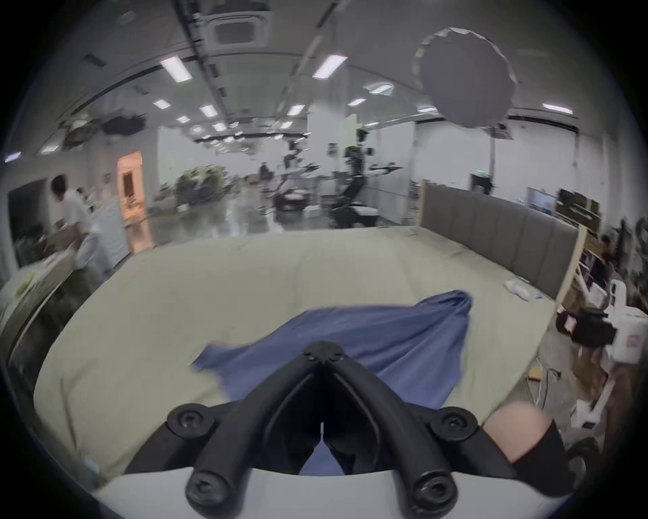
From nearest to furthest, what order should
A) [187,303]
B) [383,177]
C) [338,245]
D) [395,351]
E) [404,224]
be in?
[395,351] → [187,303] → [338,245] → [383,177] → [404,224]

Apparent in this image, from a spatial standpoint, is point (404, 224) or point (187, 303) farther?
point (404, 224)

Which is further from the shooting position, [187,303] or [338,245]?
[338,245]

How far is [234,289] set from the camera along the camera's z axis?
578 mm

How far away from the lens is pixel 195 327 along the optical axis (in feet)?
1.294

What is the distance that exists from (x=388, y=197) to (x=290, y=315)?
335.5cm

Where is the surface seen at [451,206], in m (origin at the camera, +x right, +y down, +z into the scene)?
(0.861, -0.367, 1.084)

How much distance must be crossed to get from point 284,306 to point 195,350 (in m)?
0.258

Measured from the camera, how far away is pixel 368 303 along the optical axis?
53.2 cm

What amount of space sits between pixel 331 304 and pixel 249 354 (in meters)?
0.263

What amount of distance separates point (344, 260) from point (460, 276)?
1.712ft

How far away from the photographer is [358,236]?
1.217m

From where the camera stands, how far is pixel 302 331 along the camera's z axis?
0.402 metres

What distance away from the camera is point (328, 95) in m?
4.841

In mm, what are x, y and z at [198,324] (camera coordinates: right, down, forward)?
(-320, 163, 405)

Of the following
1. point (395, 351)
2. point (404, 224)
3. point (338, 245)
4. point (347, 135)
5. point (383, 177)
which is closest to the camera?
point (395, 351)

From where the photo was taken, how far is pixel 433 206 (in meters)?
1.252

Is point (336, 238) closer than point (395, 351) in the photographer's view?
No

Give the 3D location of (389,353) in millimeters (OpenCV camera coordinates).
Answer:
(131, 187, 344)

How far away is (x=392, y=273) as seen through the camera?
71.2 cm

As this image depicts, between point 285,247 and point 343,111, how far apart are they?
647.6 cm

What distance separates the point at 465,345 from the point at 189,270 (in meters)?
0.975

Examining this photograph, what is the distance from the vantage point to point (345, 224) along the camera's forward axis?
107.37 inches
